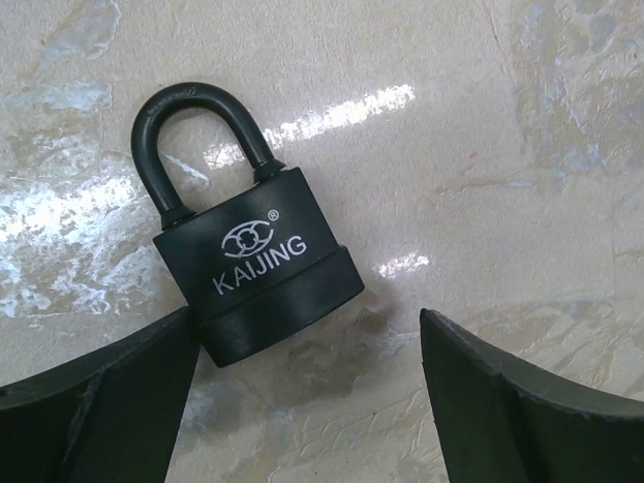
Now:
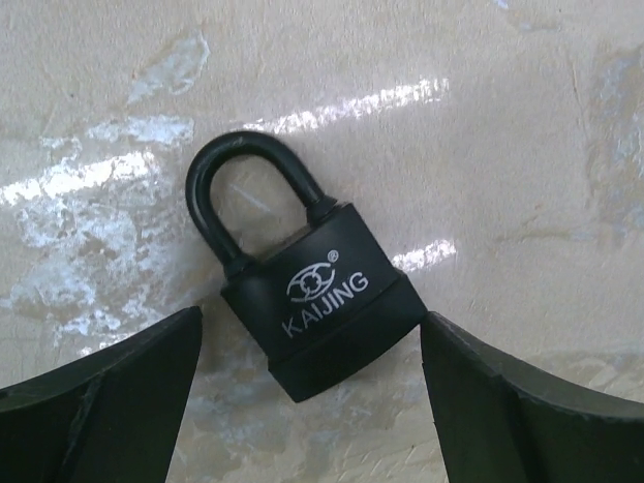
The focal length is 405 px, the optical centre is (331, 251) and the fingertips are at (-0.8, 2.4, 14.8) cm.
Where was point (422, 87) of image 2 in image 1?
[343, 40]
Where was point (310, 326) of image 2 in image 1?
[242, 284]
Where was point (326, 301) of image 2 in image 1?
[261, 260]
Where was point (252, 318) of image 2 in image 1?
[182, 270]
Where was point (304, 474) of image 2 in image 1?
[262, 452]
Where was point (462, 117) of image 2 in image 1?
[386, 69]
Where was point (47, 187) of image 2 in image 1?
out of view
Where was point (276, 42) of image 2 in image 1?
[189, 2]
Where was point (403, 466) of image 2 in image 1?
[366, 436]
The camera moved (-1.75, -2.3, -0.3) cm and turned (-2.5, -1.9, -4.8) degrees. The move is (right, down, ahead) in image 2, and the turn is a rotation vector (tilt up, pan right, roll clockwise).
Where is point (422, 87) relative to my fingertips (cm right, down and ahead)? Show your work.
Same point in image 1: (343, 40)
Lens distortion: small
Corrected for the turn = (343, 40) rotated by (2.5, 1.9, 4.8) degrees = (376, 19)
Parallax in y = 19 - 87 = -68 px
Pixels from centre = 19 - 251 = -232 px
Depth = (focal length × move down - pixels from centre × move ahead) / parallax = (405 × (-2.3) - (-232) × (-0.3)) / (-68) = (-931.5 - 69.6) / (-68) = -1001.1 / (-68) = 14.7 cm
Right of the camera = (x - centre x) × depth / focal length = (422 - 331) × 14.7 / 405 = 3.3 cm
Down from the camera = (y - centre y) × depth / focal length = (87 - 251) × 14.7 / 405 = -6.0 cm
Offset = (right, down, depth) - fingertips = (3.3, -6.0, 14.7) - (-0.8, 2.4, 14.8) = (4.1, -8.4, -0.1) cm
Is that point where the fingertips would close? no
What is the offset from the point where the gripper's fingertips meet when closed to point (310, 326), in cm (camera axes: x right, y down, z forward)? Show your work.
Same point in image 1: (242, 284)
Lens distortion: small
Corrected for the turn = (242, 284) rotated by (2.5, 1.9, 4.8) degrees = (254, 259)
Parallax in y = 259 - 326 = -67 px
Pixels from centre = 259 - 251 = 8 px
Depth = (focal length × move down - pixels from centre × move ahead) / parallax = (405 × (-2.3) - 8 × (-0.3)) / (-67) = (-931.5 - (-2.4)) / (-67) = -929.1 / (-67) = 13.9 cm
Right of the camera = (x - centre x) × depth / focal length = (310 - 331) × 13.9 / 405 = -0.7 cm
Down from the camera = (y - centre y) × depth / focal length = (326 - 251) × 13.9 / 405 = 2.6 cm
Offset = (right, down, depth) - fingertips = (-0.7, 2.6, 13.9) - (-0.8, 2.4, 14.8) = (0.1, 0.2, -0.9) cm
Is that point where the fingertips would close? yes
